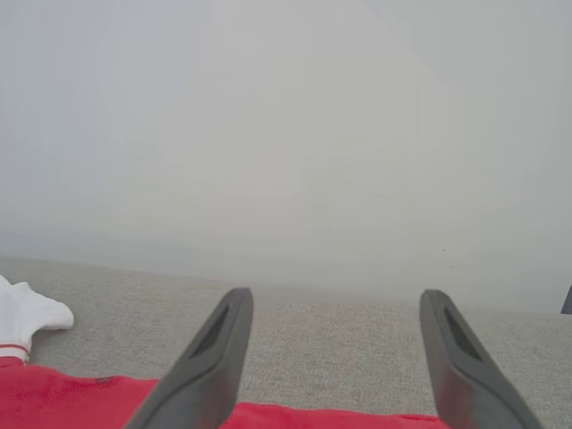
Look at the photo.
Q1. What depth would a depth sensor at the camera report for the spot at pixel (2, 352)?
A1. 287 mm.

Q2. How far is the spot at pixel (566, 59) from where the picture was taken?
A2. 386 mm.

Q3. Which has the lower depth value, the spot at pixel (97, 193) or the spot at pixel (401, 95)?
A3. The spot at pixel (401, 95).

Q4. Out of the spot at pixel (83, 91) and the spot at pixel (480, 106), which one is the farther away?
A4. The spot at pixel (83, 91).

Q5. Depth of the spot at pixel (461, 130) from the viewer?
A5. 445 mm.

